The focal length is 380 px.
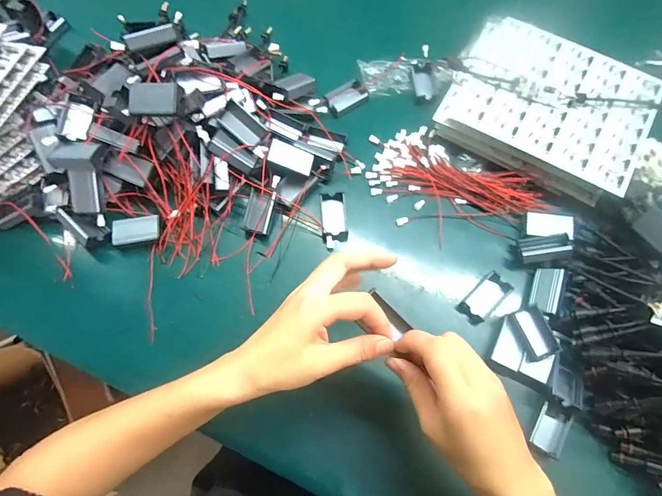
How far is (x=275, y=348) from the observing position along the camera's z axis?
276 millimetres

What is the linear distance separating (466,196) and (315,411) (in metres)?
0.294

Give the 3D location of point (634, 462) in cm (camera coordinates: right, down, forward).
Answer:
(28.2, 20.0, 34.2)

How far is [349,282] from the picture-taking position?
0.359 meters

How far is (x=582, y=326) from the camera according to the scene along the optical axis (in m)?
0.369

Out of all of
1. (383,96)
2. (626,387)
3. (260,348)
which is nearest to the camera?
(260,348)

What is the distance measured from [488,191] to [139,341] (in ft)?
1.371

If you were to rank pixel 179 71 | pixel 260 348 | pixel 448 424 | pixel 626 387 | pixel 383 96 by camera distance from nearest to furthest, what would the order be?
pixel 448 424 < pixel 260 348 < pixel 626 387 < pixel 179 71 < pixel 383 96

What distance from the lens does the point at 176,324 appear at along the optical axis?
0.406 metres

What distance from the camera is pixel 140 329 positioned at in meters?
0.402

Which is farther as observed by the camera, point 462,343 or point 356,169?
point 356,169

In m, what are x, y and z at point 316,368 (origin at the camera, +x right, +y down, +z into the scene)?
(-0.010, 0.088, 0.278)

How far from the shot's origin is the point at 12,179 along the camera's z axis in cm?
45.0

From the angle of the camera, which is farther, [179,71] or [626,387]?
[179,71]

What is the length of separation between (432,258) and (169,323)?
0.963ft

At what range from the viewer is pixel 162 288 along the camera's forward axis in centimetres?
41.7

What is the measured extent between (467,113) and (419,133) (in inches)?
2.38

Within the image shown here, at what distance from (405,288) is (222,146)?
251 mm

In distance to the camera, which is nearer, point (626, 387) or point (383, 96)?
point (626, 387)

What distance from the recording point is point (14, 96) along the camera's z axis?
0.423 metres

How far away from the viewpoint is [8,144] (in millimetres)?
447

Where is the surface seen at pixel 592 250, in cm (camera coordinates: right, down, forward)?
(29.1, 0.3, 41.5)

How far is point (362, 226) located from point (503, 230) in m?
0.162
